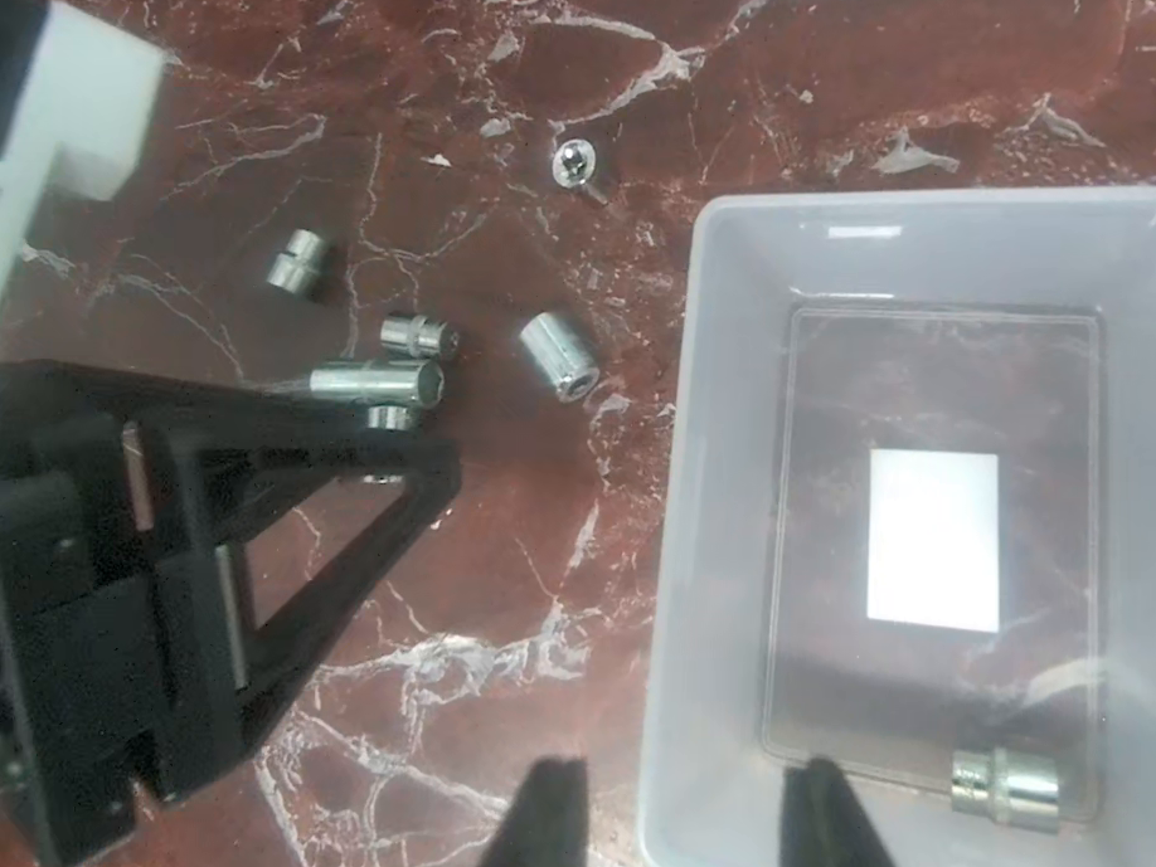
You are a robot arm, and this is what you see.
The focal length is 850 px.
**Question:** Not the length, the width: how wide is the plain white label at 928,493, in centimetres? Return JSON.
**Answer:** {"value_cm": 3.5}

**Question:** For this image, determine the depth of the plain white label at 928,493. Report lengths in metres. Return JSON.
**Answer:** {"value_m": 0.248}

